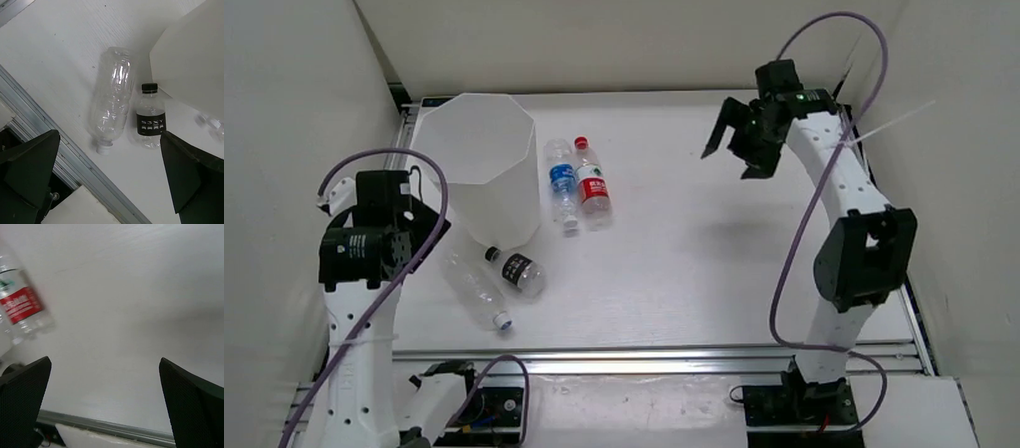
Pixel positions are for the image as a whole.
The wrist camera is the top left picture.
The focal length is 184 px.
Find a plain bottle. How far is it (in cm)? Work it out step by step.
Location: (111, 100)
Edges: (101, 154), (124, 49)
Size in pixels = √((124 - 101)² + (154 - 49)²) = 107 px
Physical size ≈ 22.3 cm
Depth = focal length × physical size / size in pixels = 184 × 22.3 / 107 = 38.3 cm
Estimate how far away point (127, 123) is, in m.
0.418
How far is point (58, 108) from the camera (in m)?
0.376
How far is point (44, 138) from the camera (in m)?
0.122
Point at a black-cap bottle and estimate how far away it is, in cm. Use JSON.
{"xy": [150, 116], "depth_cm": 36.2}
